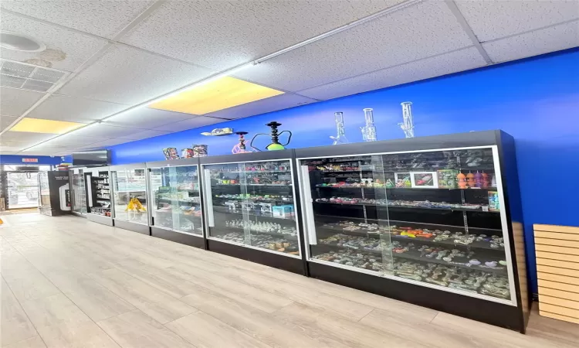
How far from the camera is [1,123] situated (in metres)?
4.26

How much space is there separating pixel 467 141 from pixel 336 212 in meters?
1.64

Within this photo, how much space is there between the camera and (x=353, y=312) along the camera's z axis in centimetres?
227

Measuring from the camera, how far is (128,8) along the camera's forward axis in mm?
1489

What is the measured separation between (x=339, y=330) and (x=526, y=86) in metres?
2.48

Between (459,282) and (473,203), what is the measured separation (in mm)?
678

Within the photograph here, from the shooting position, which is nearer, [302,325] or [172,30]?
[172,30]

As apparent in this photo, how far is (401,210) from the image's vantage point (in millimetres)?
2998

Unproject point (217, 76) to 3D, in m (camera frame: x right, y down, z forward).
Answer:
(-0.69, -0.93, 2.65)

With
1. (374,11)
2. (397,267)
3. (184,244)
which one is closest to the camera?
(374,11)

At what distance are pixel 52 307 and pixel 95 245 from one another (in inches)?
105

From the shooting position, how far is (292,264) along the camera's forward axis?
126 inches

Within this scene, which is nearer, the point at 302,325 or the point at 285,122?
the point at 302,325

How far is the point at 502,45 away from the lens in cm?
205

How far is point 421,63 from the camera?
243cm

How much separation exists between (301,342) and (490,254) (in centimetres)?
173

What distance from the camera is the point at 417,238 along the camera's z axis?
105 inches

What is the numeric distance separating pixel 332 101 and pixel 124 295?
3150 millimetres

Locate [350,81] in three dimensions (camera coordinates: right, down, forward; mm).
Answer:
(632, -950, 2881)

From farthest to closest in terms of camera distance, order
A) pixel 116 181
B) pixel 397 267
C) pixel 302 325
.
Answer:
pixel 116 181 > pixel 397 267 > pixel 302 325

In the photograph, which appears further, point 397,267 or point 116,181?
point 116,181

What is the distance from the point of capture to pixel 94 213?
792cm

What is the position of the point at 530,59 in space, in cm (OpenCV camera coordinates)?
(199, -95, 231)
